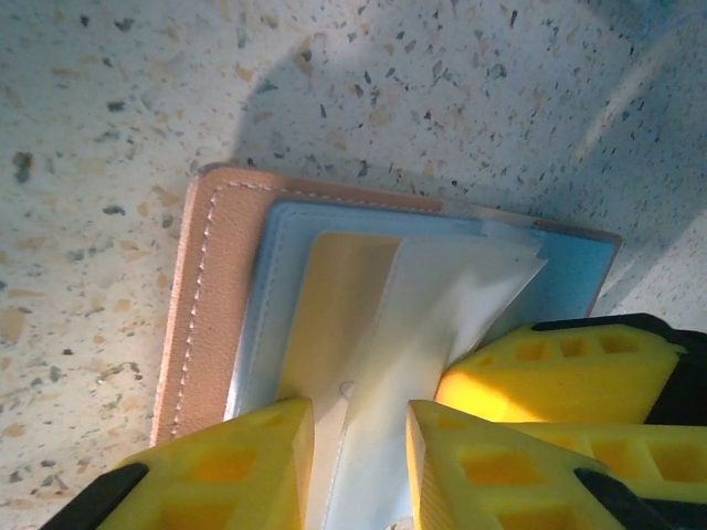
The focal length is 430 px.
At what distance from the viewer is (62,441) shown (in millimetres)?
77

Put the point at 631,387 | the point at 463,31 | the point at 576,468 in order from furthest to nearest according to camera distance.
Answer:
the point at 631,387, the point at 463,31, the point at 576,468

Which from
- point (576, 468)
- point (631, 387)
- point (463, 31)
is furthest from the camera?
point (631, 387)

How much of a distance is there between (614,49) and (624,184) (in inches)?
2.19

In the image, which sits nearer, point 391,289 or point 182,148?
point 182,148

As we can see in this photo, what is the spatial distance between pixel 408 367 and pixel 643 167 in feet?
0.433

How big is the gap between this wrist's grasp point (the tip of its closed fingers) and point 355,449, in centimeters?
2.1

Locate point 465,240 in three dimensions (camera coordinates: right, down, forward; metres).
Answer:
(0.028, -0.006, 0.106)

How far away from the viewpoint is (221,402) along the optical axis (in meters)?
0.086

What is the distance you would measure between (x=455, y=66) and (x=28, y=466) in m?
0.116

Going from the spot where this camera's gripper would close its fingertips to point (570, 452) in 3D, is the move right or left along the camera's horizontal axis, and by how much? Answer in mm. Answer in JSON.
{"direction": "right", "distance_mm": 33}

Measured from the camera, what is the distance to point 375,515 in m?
0.129

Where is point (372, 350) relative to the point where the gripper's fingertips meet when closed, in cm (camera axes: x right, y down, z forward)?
(0.3, -1.4, 0.7)

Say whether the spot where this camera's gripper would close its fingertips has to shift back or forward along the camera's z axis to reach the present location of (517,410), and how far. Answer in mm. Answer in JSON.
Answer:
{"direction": "forward", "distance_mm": 29}

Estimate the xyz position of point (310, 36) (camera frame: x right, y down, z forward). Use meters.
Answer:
(-0.008, -0.040, 0.076)

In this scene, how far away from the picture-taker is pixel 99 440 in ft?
0.265

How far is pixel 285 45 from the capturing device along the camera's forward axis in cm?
7.4

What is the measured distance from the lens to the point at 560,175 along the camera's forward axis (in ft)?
0.448

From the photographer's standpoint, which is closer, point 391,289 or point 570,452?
point 570,452

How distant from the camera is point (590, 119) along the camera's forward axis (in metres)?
0.135

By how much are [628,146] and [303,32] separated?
135mm

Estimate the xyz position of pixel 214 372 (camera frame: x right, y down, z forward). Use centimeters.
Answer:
(-2.7, 2.1, 8.3)

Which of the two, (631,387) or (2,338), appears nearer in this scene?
(2,338)

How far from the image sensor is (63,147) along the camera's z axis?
6.2 centimetres

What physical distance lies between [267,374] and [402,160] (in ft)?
0.181

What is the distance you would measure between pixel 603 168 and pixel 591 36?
0.048 meters

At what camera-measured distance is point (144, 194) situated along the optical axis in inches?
2.75
